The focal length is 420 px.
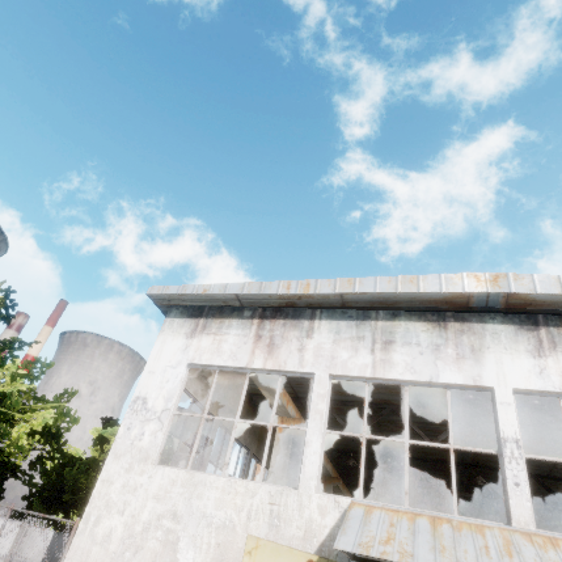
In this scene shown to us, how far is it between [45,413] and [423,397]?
14.5 m

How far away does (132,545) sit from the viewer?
979 centimetres

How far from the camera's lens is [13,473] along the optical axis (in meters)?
16.3

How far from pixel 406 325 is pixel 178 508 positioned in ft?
22.6

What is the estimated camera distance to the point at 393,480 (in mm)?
27054

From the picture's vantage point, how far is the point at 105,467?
11.0 m

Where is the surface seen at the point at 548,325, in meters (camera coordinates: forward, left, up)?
(10.10, -6.33, -1.02)

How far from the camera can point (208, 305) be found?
13.2 meters

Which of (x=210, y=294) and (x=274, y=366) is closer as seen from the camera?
(x=274, y=366)

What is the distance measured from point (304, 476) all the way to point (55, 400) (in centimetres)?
1426

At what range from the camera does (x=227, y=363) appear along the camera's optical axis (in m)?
11.8

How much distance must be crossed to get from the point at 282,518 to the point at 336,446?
14.8 meters

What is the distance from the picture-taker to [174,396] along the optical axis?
11.7 meters

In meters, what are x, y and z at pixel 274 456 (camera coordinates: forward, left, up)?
(14.38, 0.21, -5.67)

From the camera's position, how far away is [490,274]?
10.5 meters

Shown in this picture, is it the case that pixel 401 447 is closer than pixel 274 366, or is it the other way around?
pixel 274 366

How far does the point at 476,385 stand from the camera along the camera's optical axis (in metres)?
9.80

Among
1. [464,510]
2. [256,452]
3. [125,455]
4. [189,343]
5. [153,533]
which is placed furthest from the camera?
[464,510]

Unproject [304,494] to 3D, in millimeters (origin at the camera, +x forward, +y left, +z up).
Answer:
(9447, -505, -4493)

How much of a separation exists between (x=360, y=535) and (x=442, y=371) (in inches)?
160

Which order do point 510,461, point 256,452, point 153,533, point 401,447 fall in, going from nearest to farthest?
point 510,461
point 153,533
point 256,452
point 401,447

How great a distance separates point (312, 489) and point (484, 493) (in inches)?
824

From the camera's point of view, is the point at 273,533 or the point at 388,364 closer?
the point at 273,533
